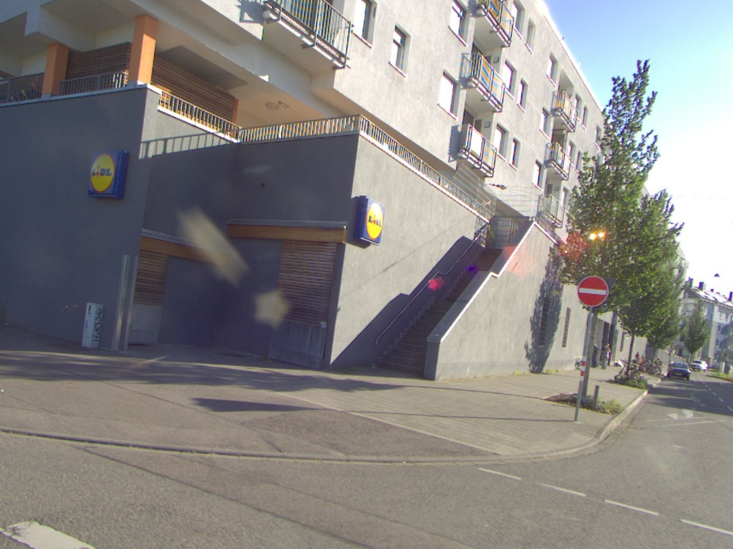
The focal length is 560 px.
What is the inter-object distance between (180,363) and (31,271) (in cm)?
528

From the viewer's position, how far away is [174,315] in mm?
14233

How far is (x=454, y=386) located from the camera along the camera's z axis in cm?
1391

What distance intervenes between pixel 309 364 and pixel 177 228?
4753 millimetres

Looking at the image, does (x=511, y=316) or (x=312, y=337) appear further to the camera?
(x=511, y=316)

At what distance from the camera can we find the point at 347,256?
1340 centimetres

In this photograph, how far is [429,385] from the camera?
13322 millimetres

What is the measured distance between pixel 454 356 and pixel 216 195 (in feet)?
25.2

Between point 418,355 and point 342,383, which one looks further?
point 418,355

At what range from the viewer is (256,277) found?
1489cm

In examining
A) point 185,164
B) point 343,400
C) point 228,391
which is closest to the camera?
point 228,391

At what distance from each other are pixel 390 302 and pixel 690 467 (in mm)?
8303

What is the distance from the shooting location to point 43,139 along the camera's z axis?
13950 millimetres

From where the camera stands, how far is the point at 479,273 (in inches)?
683

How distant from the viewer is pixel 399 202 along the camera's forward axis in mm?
15494

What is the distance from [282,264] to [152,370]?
500 centimetres

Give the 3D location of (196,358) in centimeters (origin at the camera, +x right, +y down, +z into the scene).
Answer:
(-388, 183, 1251)

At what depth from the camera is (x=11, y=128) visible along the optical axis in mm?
14686

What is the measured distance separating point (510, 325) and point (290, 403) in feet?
41.5

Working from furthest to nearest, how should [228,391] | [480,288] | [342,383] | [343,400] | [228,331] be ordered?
[480,288] → [228,331] → [342,383] → [343,400] → [228,391]

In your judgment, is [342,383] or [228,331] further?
[228,331]

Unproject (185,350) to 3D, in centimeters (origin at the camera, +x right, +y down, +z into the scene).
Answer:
(-455, 184, 1383)

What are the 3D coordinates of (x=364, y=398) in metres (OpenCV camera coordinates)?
(-0.03, 2.24, 10.38)
